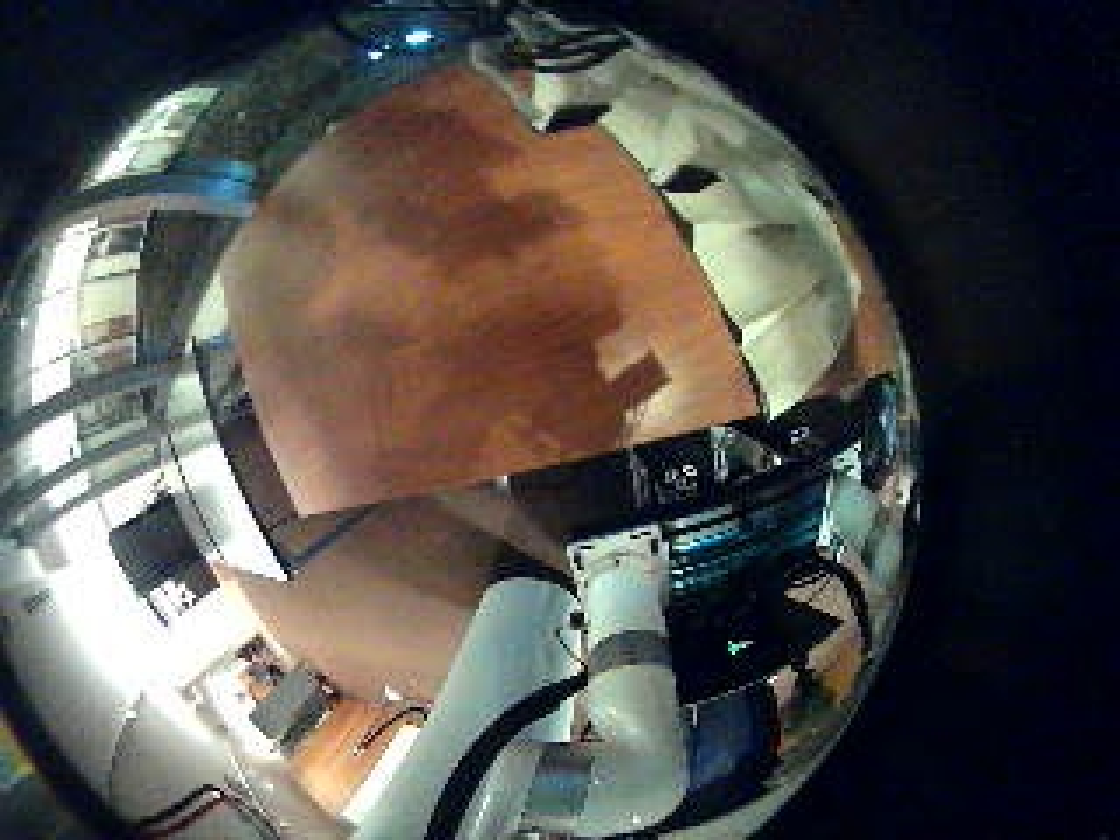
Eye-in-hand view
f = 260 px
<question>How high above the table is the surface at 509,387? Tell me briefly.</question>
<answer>Its height is 0.0 cm.</answer>
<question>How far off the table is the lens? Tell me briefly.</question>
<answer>The camera is at 26.1 cm.</answer>
